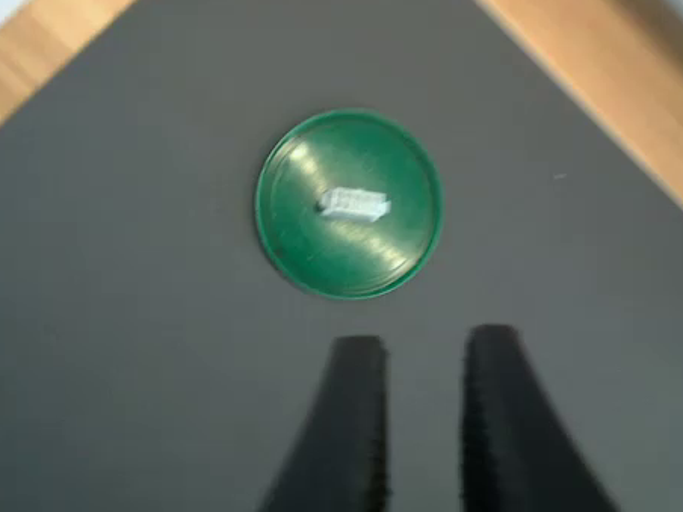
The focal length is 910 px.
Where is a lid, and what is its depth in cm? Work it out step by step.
Location: (290, 242)
Edge pixels: (254, 203), (441, 203)
Size in pixels = 441 - 254 = 187 px
Actual size ~ 8.5 cm
Distance = focal length * actual size / size in pixels = 910 * 8.5 / 187 = 41.4 cm
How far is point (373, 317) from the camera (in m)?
0.412
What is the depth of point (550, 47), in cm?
43.7
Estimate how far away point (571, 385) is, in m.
0.427
